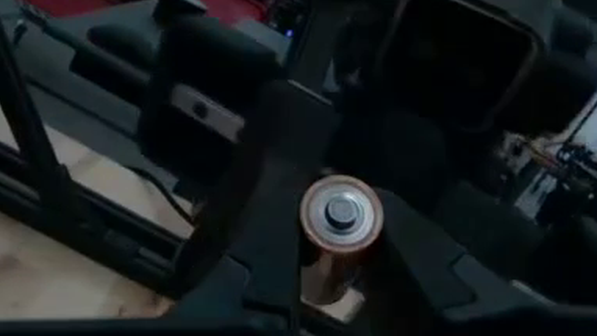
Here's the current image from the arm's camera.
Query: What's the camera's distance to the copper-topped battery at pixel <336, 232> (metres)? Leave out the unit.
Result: 0.088
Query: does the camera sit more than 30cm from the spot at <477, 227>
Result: no
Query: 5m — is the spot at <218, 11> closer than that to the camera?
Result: yes
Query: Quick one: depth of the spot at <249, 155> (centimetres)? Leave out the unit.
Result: 16.3
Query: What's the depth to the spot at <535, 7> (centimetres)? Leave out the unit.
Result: 15.6
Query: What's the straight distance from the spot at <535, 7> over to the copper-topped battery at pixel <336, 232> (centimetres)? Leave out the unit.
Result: 11.3
